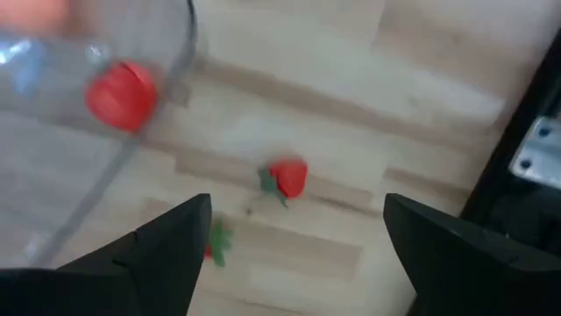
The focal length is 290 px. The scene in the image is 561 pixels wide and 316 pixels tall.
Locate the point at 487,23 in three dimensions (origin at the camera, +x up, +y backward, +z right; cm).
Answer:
(11.1, -23.2, 17.2)

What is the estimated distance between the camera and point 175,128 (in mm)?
237

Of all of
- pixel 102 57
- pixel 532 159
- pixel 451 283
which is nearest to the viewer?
pixel 451 283

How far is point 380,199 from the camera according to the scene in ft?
0.90

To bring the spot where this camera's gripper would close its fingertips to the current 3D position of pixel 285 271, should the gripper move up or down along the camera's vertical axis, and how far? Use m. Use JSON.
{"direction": "down", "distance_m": 0.097}

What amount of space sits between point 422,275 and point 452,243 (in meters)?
0.02

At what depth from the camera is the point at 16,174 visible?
0.773 feet

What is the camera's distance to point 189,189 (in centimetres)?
25.3

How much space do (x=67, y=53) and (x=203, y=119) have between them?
4.35 inches

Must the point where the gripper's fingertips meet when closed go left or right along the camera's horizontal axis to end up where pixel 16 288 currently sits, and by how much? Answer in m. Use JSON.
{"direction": "left", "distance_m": 0.042}

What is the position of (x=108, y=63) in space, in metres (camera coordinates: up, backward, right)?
(0.072, -0.217, -0.132)

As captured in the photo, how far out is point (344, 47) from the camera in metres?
0.23

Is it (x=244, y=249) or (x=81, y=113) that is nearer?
(x=81, y=113)

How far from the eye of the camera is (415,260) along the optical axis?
88 mm

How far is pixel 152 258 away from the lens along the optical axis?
6.3 cm

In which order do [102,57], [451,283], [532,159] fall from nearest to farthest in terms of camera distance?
[451,283]
[102,57]
[532,159]

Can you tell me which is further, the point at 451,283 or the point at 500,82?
the point at 500,82

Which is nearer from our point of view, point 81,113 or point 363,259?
point 81,113

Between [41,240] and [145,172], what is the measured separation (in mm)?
118

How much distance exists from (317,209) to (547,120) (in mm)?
208

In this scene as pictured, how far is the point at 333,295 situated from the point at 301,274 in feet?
0.15

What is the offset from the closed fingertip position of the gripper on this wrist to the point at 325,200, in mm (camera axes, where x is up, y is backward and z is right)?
(-22, -159, 32)

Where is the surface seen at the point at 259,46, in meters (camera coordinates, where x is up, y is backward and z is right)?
(0.088, -0.223, -0.017)

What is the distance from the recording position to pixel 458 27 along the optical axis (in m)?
0.23

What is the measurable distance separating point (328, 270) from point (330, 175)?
0.10 metres

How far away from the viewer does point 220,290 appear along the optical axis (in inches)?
11.32

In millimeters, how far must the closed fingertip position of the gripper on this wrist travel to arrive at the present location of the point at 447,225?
47
